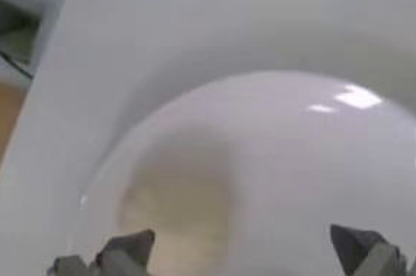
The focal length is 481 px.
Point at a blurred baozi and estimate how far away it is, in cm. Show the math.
Position in the image: (176, 202)
Edges: (119, 209), (232, 209)
Size in the image = 232 - 119 = 113 px
Real size ~ 8.4 cm
Depth = focal length * real size / size in the image = 481 * 8.4 / 113 = 35.8 cm
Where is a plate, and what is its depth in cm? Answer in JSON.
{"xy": [346, 180], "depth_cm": 35.7}
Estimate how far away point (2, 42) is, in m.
1.071
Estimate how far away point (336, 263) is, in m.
0.358
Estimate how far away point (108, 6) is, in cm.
38.9
